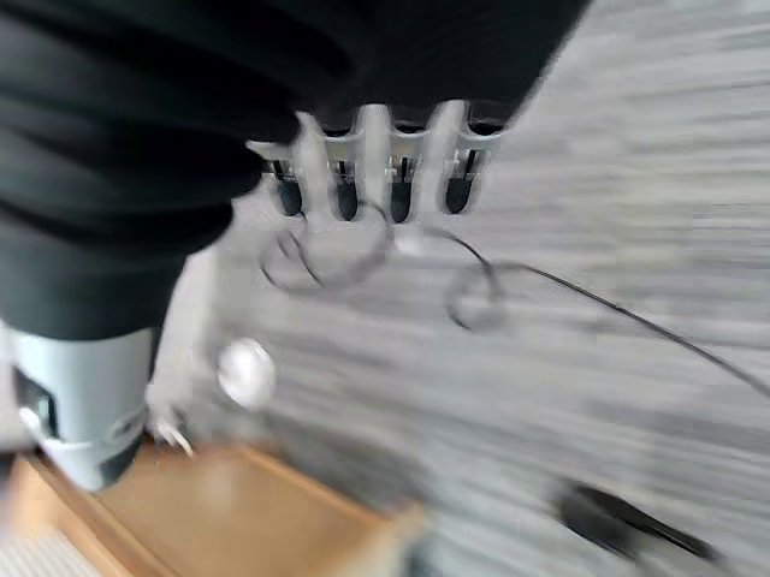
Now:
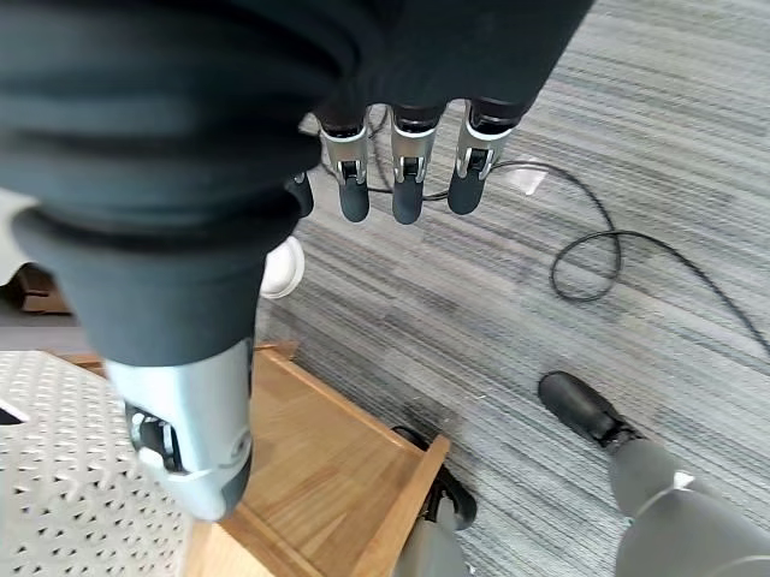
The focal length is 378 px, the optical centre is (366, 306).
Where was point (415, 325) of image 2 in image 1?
[365, 389]
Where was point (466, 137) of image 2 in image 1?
on the gripper
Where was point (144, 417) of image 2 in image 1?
on the gripper
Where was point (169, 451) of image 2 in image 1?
on the gripper
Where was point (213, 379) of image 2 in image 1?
on the gripper
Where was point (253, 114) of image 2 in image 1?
on the gripper
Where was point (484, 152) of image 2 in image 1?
on the gripper
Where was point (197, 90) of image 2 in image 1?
on the gripper
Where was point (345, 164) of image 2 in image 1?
on the gripper
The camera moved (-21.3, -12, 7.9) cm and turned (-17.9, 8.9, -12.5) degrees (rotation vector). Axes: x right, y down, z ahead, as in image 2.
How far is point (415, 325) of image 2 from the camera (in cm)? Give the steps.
Match in image 1: (365, 389)
Lens distortion: small
Without the rotation = (365, 389) rotated by (17.9, -8.9, 12.5) degrees = (301, 262)
Disparity in x = 301 - 415 = -114 px
Pixels from centre = 301 - 366 = -65 px
Depth = (focal length * move right - pixels from centre * move ahead) / disparity = (378 * (-21.3) - (-65) * 7.9) / (-114) = (-8051.4 - (-513.5)) / (-114) = -7537.9 / (-114) = 66.1 cm
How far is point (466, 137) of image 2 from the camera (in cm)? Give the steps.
Match in image 1: it moves with the camera, so can't triangulate
Depth: about 14.5 cm
